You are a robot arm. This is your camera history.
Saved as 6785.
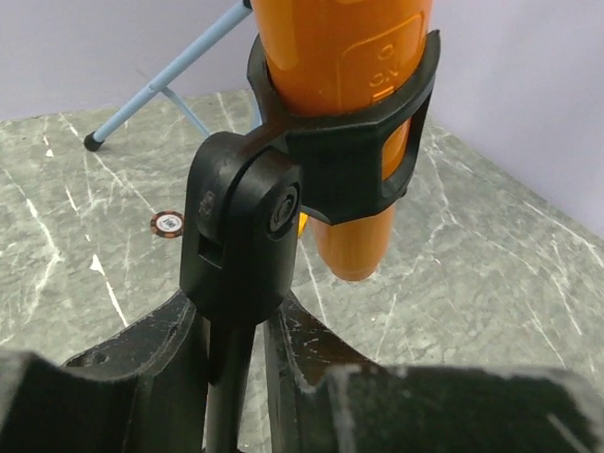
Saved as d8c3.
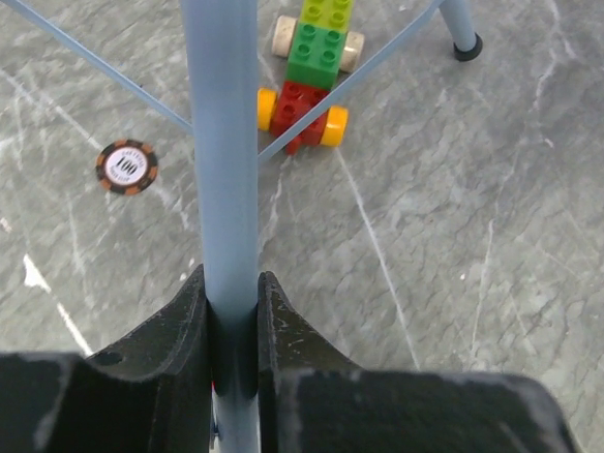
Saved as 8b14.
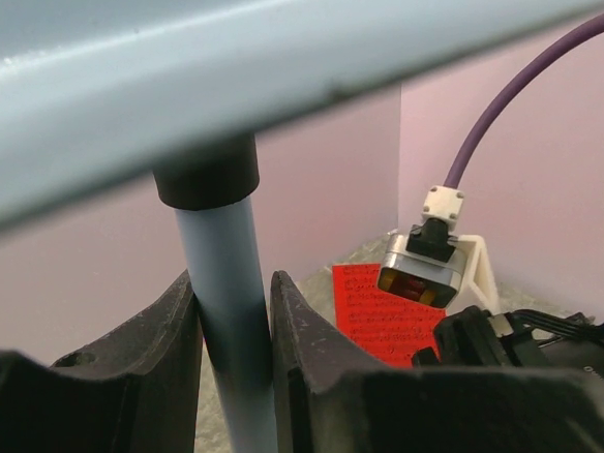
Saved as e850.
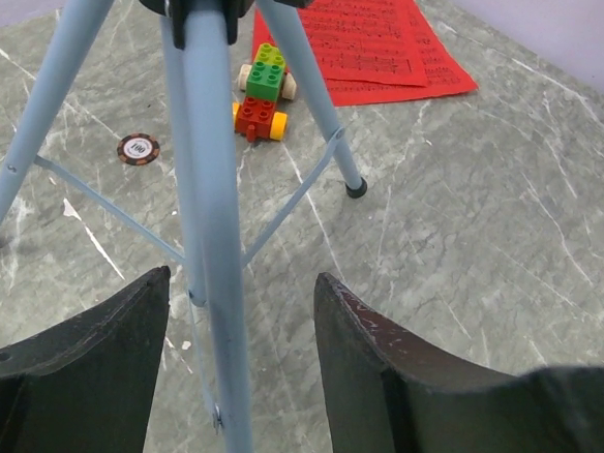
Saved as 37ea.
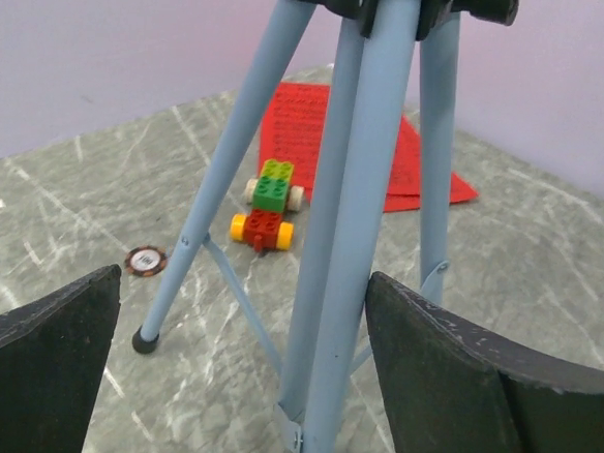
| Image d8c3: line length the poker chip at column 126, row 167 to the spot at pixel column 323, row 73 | 14.1 cm |
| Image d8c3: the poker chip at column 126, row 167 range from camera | 28.5 cm |
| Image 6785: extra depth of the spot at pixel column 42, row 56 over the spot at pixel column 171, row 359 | 45.3 cm |
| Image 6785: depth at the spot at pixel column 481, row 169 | 70.2 cm |
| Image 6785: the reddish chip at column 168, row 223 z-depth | 46.8 cm |
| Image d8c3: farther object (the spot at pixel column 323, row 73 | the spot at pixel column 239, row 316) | the spot at pixel column 323, row 73 |
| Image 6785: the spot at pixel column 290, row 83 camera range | 9.3 cm |
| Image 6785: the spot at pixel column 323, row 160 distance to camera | 10.3 cm |
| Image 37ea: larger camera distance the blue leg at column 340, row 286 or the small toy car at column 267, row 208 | the small toy car |
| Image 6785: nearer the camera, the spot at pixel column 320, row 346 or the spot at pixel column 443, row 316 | the spot at pixel column 320, row 346 |
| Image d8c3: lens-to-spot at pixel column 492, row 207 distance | 32.0 cm |
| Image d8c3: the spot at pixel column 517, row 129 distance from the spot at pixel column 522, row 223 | 7.4 cm |
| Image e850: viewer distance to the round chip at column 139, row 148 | 42.2 cm |
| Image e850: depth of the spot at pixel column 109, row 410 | 8.7 cm |
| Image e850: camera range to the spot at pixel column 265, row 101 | 44.4 cm |
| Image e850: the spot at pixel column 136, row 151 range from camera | 41.9 cm |
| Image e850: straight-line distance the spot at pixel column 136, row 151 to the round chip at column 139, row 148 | 0.5 cm |
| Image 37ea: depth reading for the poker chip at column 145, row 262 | 42.2 cm |
